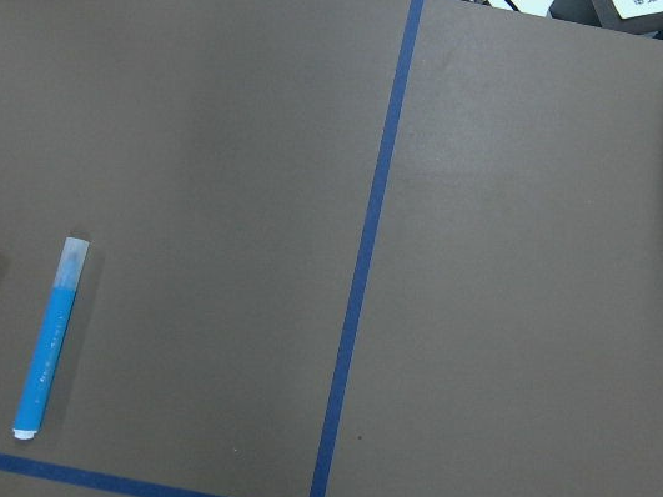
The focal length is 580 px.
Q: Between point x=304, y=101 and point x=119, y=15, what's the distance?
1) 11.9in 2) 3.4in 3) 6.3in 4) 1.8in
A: 3) 6.3in
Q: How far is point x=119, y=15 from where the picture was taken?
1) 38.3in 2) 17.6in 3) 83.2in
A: 2) 17.6in
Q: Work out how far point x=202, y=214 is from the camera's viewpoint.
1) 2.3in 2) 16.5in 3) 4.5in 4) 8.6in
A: 2) 16.5in
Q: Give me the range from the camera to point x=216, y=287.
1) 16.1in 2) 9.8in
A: 1) 16.1in
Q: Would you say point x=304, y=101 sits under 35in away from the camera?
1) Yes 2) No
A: 1) Yes
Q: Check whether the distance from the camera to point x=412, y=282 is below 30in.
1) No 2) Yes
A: 2) Yes
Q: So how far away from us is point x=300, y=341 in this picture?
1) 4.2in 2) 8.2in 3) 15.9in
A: 3) 15.9in
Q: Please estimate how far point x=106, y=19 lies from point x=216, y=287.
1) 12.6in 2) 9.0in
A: 2) 9.0in
